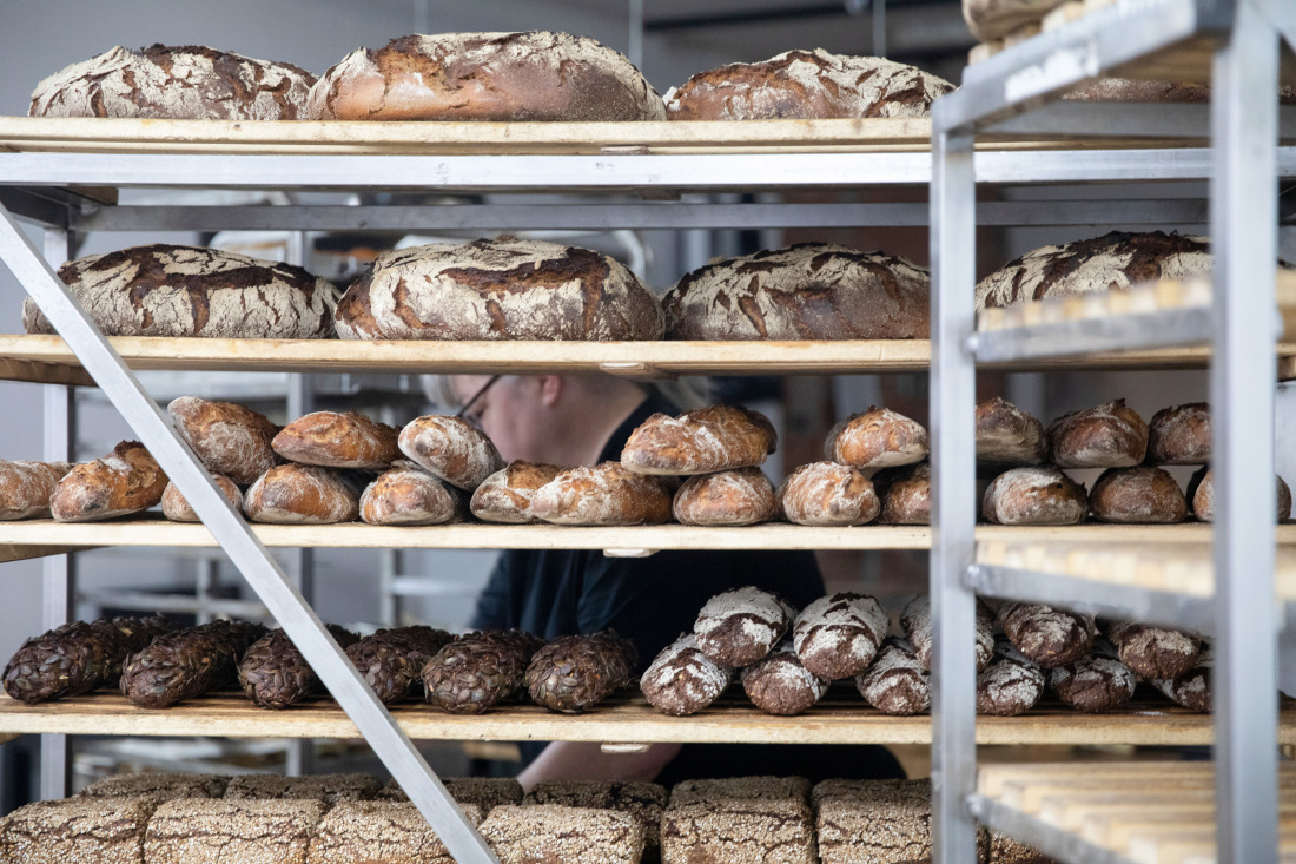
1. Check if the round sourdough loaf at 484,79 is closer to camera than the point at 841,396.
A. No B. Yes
B
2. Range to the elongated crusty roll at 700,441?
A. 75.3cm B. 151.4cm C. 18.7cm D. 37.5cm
B
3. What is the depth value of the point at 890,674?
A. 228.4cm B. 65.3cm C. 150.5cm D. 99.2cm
C
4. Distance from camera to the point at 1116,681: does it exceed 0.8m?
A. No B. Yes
B
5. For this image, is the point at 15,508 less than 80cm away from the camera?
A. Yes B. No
B
